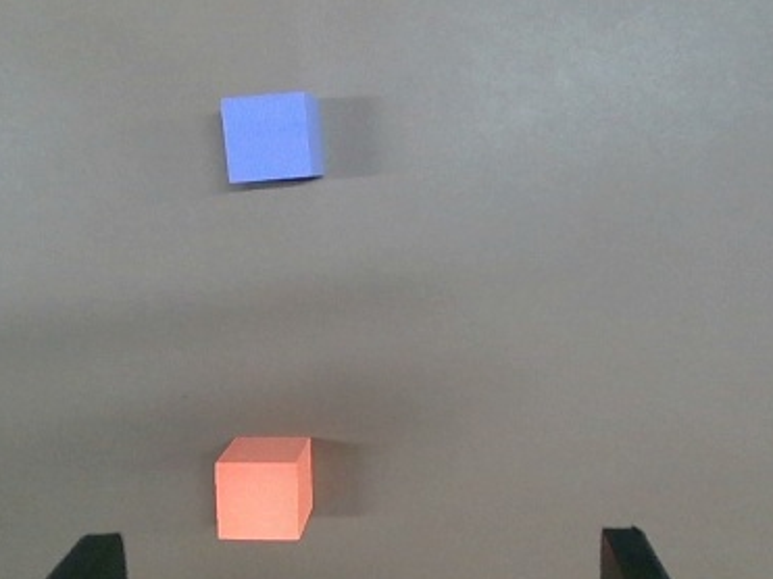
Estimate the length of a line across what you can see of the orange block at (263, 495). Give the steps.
Actual size ≈ 7.6 cm
Edges: (263, 438), (263, 538)
Size in pixels = 538 - 438 = 100 px
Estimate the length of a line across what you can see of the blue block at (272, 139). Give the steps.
Actual size ≈ 6.1 cm
Edges: (269, 93), (276, 181)
Size in pixels = sqrt((276 - 269)^2 + (181 - 93)^2) = 88 px
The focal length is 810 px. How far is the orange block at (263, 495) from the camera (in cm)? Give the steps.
Distance = focal length * actual size / size in pixels = 810 * 7.6 / 100 = 61.6 cm
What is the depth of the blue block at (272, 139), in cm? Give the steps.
Distance = focal length * actual size / size in pixels = 810 * 6.1 / 88 = 56.1 cm
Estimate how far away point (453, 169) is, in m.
0.621
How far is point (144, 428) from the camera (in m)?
0.657
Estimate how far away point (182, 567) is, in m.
0.671
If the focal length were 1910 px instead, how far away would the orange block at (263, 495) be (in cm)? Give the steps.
Distance = focal length * actual size / size in pixels = 1910 * 7.6 / 100 = 145.2 cm
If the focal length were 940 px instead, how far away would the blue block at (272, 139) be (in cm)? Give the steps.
Distance = focal length * actual size / size in pixels = 940 * 6.1 / 88 = 65.2 cm
